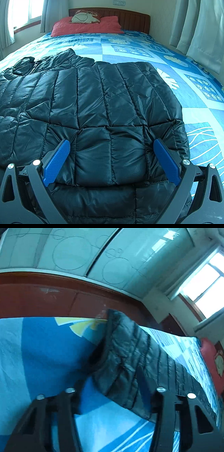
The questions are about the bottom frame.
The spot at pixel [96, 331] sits 17 cm from the camera.
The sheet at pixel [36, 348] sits 10 cm from the camera.
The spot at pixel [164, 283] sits 178 cm from the camera.
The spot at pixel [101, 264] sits 126 cm from the camera.
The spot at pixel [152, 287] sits 202 cm from the camera.
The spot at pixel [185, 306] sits 152 cm from the camera.
